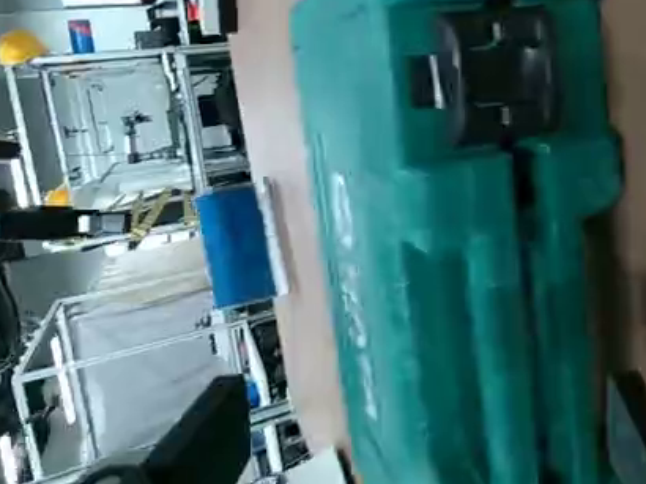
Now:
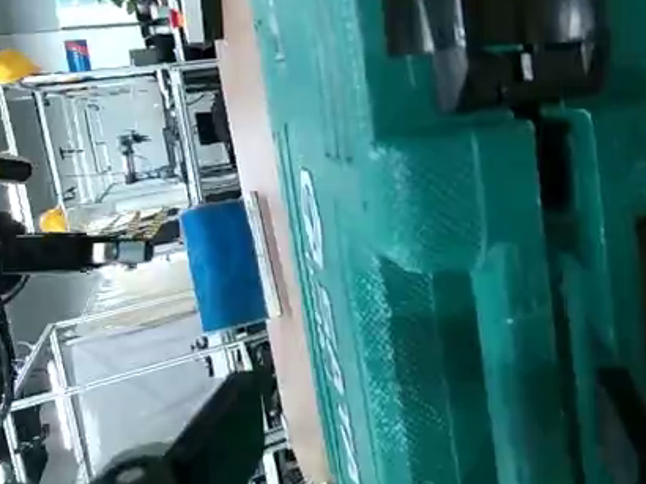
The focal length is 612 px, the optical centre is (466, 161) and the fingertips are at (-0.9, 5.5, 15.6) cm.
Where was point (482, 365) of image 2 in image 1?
[472, 317]
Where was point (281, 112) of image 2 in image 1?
[314, 124]
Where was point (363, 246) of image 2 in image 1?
[389, 234]
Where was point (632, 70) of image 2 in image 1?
[582, 112]
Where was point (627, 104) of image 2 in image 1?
[577, 138]
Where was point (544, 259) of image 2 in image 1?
[516, 244]
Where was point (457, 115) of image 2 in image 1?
[458, 149]
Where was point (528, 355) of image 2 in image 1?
[504, 309]
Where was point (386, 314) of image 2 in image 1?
[405, 282]
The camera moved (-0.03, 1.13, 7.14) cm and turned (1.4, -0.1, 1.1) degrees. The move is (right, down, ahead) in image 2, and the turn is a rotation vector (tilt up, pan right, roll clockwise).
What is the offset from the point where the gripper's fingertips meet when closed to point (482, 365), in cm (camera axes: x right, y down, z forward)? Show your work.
Same point in image 1: (472, 317)
Lens distortion: small
Corrected for the turn = (472, 317) rotated by (-1.4, 0.1, -1.1) degrees = (476, 333)
Parallax in y = 333 - 365 = -32 px
Pixels from centre = 333 - 161 = 172 px
Depth = (focal length * move down - pixels from centre * move ahead) / parallax = (612 * 1.13 - 172 * 7.14) / (-32) = (691.56 - 1228.08) / (-32) = -536.52 / (-32) = 16.8 cm
Right of the camera = (x - centre x) * depth / focal length = (482 - 466) * 16.8 / 612 = 0.4 cm
Down from the camera = (y - centre y) * depth / focal length = (365 - 161) * 16.8 / 612 = 5.6 cm
Offset = (right, down, depth) - fingertips = (0.4, 5.6, 16.8) - (-0.9, 5.5, 15.6) = (1.3, 0.1, 1.2) cm
Between the fingers? maybe
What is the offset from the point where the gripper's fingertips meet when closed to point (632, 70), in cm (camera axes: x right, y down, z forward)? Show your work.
Same point in image 1: (582, 112)
Lens distortion: small
Corrected for the turn = (582, 112) rotated by (-1.4, 0.1, -1.1) degrees = (582, 125)
Parallax in y = 125 - 70 = 55 px
Pixels from centre = 125 - 161 = -36 px
Depth = (focal length * move down - pixels from centre * move ahead) / parallax = (612 * 1.13 - (-36) * 7.14) / 55 = (691.56 - (-257.04)) / 55 = 948.6 / 55 = 17.2 cm
Right of the camera = (x - centre x) * depth / focal length = (632 - 466) * 17.2 / 612 = 4.7 cm
Down from the camera = (y - centre y) * depth / focal length = (70 - 161) * 17.2 / 612 = -2.6 cm
Offset = (right, down, depth) - fingertips = (4.7, -2.6, 17.2) - (-0.9, 5.5, 15.6) = (5.6, -8.1, 1.6) cm
Between the fingers? no
